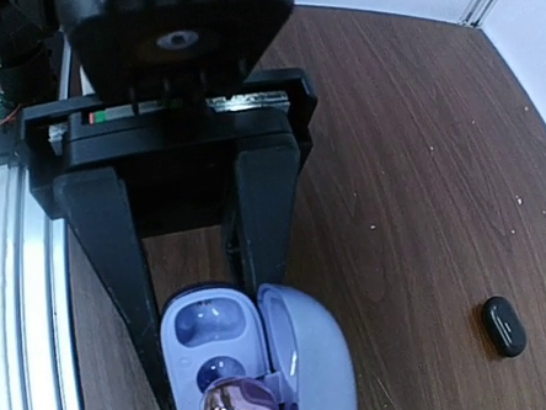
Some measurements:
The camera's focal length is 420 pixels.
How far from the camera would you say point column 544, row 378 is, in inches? 14.5 in
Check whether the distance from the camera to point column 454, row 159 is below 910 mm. Yes
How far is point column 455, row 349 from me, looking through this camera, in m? 0.364 m
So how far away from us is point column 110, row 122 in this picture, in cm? 11.6 cm
